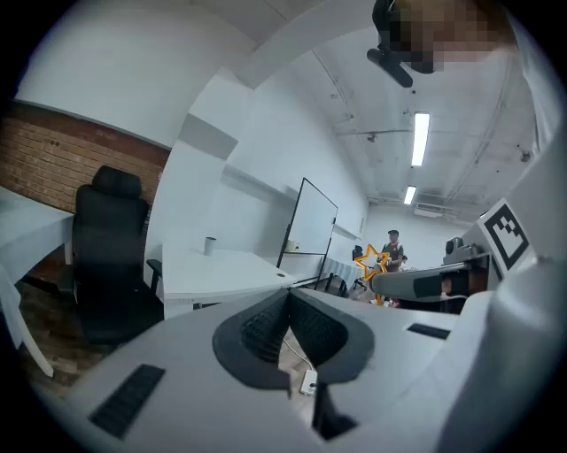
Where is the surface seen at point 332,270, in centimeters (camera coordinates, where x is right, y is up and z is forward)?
(90.4, -83.2, 234.7)

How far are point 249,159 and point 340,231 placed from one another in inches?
100.45

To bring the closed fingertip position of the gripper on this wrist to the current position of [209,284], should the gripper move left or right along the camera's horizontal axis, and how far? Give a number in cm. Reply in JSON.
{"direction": "left", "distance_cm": 33.6}

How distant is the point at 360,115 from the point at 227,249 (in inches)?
103.30

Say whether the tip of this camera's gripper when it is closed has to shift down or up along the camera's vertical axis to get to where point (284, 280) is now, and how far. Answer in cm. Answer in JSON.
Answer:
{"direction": "down", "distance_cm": 29.9}

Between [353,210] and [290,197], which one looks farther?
[353,210]

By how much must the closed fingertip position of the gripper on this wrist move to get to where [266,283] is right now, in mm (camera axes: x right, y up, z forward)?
(-107, -268, 594)

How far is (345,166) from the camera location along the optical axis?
103.16 inches

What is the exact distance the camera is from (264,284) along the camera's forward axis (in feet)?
2.255

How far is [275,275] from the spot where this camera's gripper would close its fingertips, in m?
0.799

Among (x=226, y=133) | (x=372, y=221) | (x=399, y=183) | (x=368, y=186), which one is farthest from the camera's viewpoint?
(x=372, y=221)

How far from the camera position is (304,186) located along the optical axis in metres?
1.472

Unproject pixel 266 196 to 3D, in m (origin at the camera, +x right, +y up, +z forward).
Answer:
(-0.205, 0.333, 1.501)

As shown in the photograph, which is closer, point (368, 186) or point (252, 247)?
point (252, 247)

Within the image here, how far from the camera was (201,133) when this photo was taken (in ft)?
2.318

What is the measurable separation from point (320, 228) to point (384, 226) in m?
3.844

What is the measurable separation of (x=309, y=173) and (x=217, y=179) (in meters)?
1.250

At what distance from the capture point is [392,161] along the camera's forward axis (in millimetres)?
2306

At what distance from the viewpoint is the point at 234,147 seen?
877 millimetres

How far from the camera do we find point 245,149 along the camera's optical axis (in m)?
1.069

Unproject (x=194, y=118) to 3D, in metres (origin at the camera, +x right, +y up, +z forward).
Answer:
(-0.560, 0.676, 0.606)

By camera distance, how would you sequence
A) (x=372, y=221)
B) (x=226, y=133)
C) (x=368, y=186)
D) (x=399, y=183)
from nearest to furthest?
(x=226, y=133)
(x=399, y=183)
(x=368, y=186)
(x=372, y=221)

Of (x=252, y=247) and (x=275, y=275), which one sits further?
(x=252, y=247)

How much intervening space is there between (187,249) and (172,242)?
0.419 ft

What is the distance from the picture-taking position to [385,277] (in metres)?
0.122

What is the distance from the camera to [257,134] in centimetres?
111.4

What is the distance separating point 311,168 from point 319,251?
123.9 centimetres
